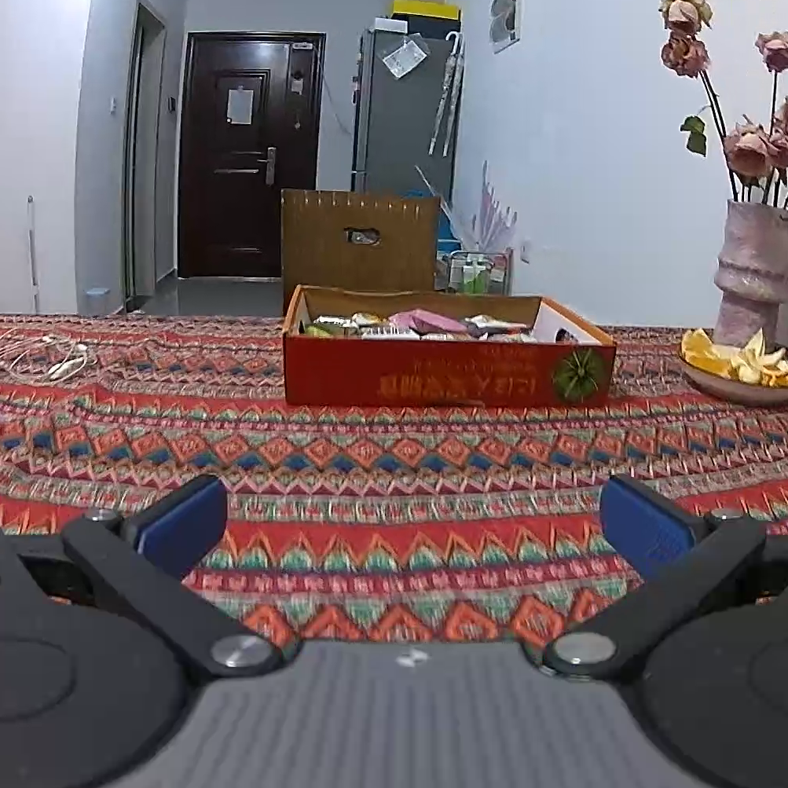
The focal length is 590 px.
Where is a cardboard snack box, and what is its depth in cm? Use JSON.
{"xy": [325, 370], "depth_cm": 52.6}
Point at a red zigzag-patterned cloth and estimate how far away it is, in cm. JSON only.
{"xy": [373, 523], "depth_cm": 36.2}
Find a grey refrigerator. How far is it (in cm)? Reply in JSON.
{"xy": [395, 119], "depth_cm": 306.9}
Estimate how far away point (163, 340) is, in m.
0.688
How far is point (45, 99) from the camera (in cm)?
225.4
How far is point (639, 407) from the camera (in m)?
0.581
